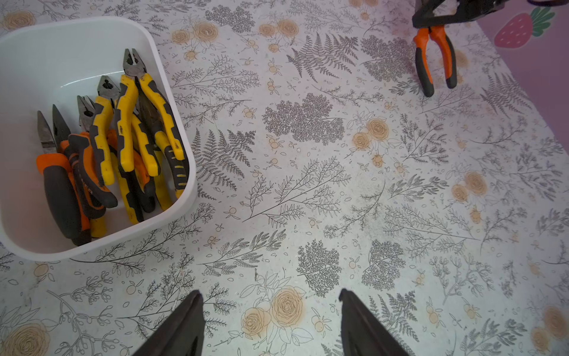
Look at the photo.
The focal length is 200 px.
1. Is the orange pliers at (x=418, y=62) less than 1000 mm from where the fingers end?
Yes.
